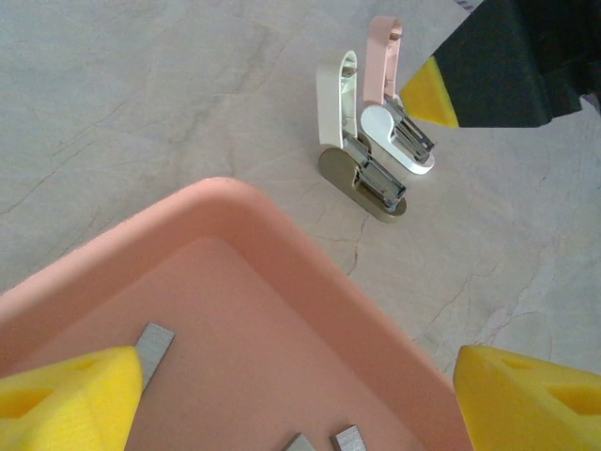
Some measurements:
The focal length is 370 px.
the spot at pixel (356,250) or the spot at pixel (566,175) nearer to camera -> The spot at pixel (356,250).
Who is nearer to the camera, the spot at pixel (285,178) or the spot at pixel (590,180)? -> The spot at pixel (285,178).
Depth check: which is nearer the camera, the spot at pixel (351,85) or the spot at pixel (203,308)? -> The spot at pixel (203,308).
